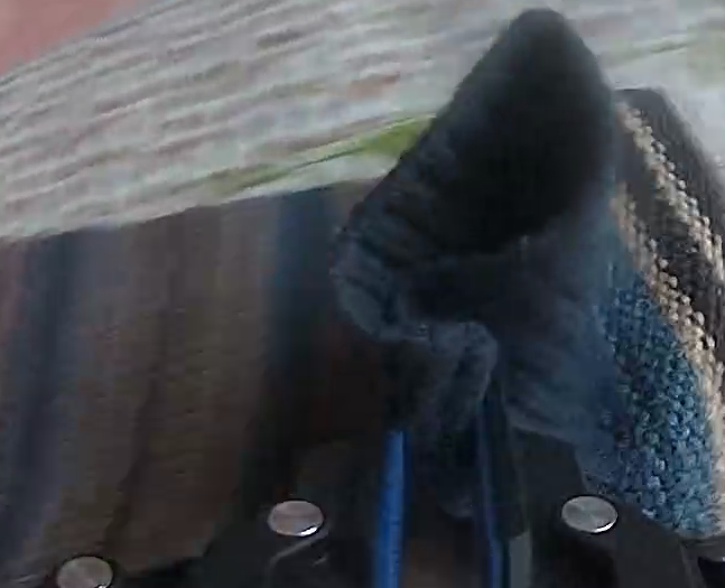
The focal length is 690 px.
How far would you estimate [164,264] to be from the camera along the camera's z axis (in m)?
0.259

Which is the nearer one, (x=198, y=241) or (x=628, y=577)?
(x=628, y=577)

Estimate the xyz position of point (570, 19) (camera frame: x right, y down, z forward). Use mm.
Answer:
(89, -118, 271)

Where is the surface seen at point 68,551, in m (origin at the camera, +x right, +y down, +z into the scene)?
(-0.103, 0.091, 0.213)

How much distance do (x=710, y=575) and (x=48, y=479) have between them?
22.7cm

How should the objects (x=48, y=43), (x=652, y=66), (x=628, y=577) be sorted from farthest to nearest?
1. (x=48, y=43)
2. (x=652, y=66)
3. (x=628, y=577)

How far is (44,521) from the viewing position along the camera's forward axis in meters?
0.222

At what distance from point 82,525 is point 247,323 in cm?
9.5

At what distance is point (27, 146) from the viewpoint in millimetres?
349

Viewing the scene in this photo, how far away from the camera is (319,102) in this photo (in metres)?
0.290

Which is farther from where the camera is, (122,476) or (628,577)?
(122,476)

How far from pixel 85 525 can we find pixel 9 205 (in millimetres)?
190

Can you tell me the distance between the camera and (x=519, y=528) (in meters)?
0.077

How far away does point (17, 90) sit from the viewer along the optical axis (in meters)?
0.383

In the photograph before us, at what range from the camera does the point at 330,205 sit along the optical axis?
0.819 feet

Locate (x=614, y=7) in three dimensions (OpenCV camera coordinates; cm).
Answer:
(10.9, -12.5, 26.8)

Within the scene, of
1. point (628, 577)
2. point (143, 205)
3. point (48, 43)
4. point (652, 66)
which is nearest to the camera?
point (628, 577)

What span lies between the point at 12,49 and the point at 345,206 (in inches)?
12.67

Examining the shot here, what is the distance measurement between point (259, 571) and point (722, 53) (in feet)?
0.869

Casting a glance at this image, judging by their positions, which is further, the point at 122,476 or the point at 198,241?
the point at 198,241

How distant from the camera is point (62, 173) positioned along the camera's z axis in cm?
32.5

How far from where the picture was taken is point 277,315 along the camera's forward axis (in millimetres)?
234
